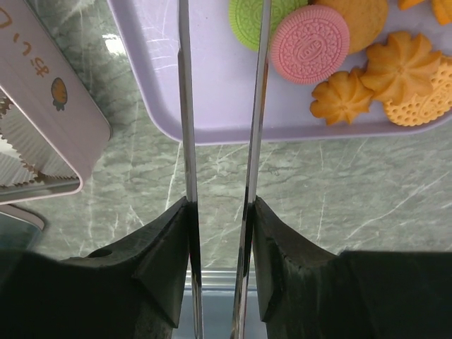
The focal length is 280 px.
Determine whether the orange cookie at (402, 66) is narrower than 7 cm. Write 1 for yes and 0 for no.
1
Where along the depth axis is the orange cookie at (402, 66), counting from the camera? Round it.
Approximately 16 cm.
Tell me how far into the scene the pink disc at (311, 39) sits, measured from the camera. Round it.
15 cm or so.
